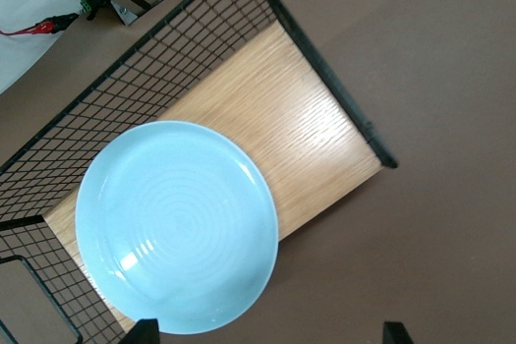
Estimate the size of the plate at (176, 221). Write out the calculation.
Physical size ~ 18.3 cm
Edges: (176, 121), (176, 333)
Size in the image = 333 - 121 = 212 px
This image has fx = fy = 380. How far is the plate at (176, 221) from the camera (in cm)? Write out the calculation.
Distance = focal length * physical size / size in the image = 380 * 18.3 / 212 = 32.8 cm
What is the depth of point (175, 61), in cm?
49.5
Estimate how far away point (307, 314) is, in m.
0.50
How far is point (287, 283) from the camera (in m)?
0.50
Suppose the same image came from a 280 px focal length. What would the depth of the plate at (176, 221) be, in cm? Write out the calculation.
Distance = focal length * physical size / size in the image = 280 * 18.3 / 212 = 24.2 cm
